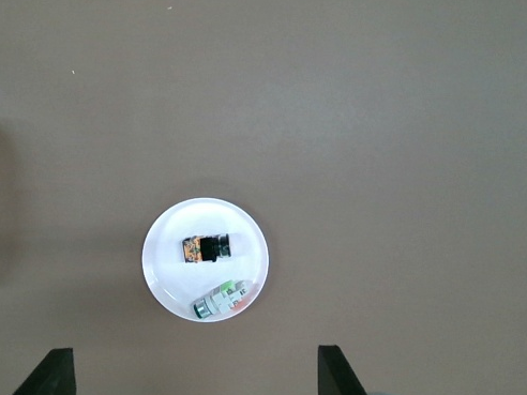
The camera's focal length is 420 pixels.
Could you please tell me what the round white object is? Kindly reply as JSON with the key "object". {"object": "plate"}
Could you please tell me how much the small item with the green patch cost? I'm sorry, but its price can't be determined from the photo.
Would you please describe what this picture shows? The picture shows a plain grey-brown surface from above, with two small cylindrical items resting on something round and white, and dark gripper tips visible at the bottom edge.
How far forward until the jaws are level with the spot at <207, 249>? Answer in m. roughly 0.420 m
